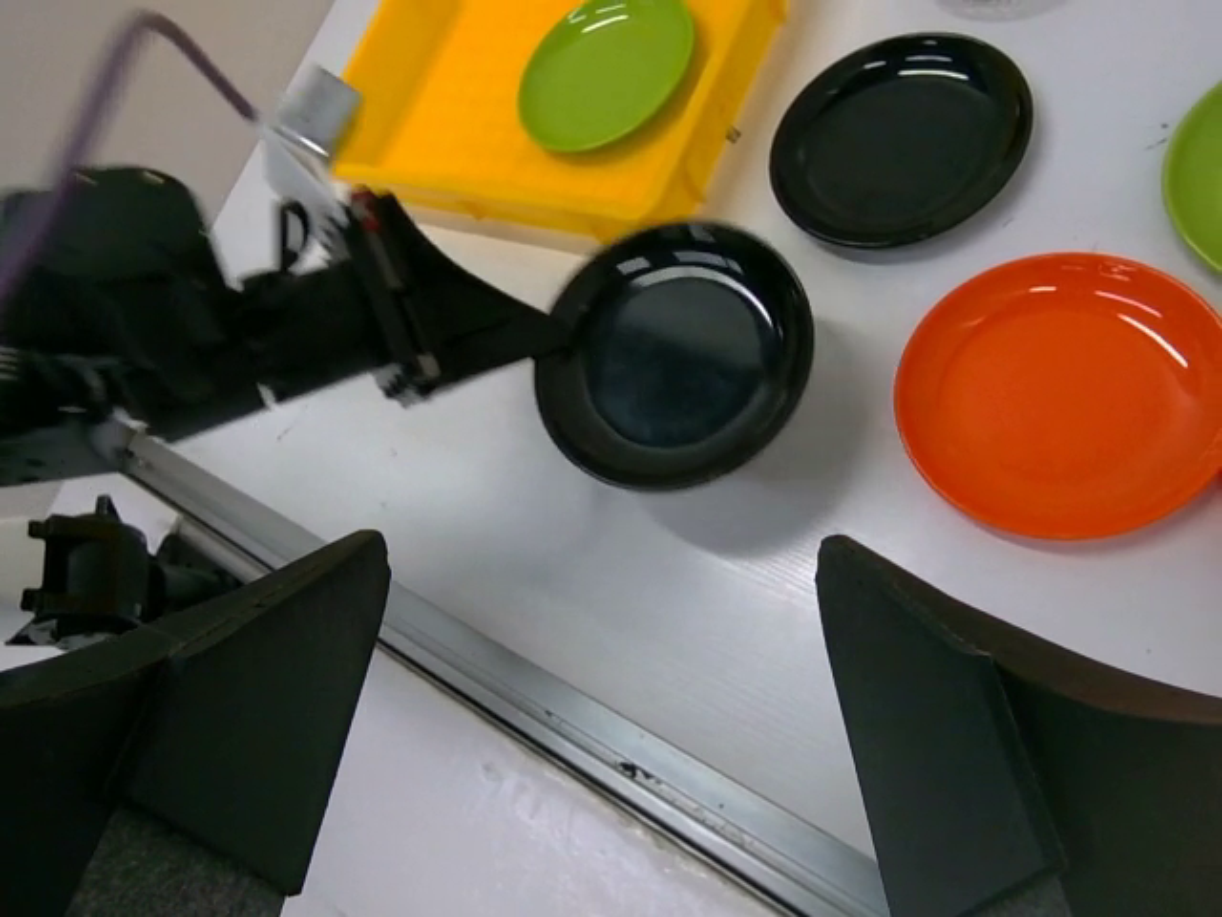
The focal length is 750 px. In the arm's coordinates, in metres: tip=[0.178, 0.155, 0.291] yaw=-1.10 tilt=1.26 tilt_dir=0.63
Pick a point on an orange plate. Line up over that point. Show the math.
Orange plate: at (1058, 386)
Where the gripper would land: (862, 661)
Gap right in the picture: about 0.111 m
Gap up in the picture: about 0.131 m
Picture right, in the arm's axes = (cos(yaw), sin(yaw)) = (cos(-1.10), sin(-1.10)) = (0.454, -0.891)
Picture up, in the arm's axes = (-sin(yaw), cos(yaw)) = (0.891, 0.454)
Move = gap right * picture right + gap up * picture up = 0.111 * (0.454, -0.891) + 0.131 * (0.891, 0.454) = (0.167, -0.039) m
Target = tip + move = (0.178, 0.155) + (0.167, -0.039) = (0.345, 0.116) m
Length of the move = sqrt(0.167^2 + (-0.039)^2) = 0.171 m
Lined up before moving (within 0.02 m)? 0.171 >= 0.02, so no
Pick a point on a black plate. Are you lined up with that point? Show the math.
Black plate: at (909, 132)
Where the gripper would land: (862, 661)
Gap right in the picture: about 0.062 m
Gap up in the picture: about 0.309 m
Picture right, in the arm's axes = (cos(yaw), sin(yaw)) = (cos(-1.10), sin(-1.10)) = (0.454, -0.891)
Picture up, in the arm's axes = (-sin(yaw), cos(yaw)) = (0.891, 0.454)
Move = gap right * picture right + gap up * picture up = 0.062 * (0.454, -0.891) + 0.309 * (0.891, 0.454) = (0.303, 0.085) m
Target = tip + move = (0.178, 0.155) + (0.303, 0.085) = (0.481, 0.240) m
Length of the move = sqrt(0.303^2 + 0.085^2) = 0.315 m
Lined up (within 0.02 m)? 0.315 >= 0.02, so no
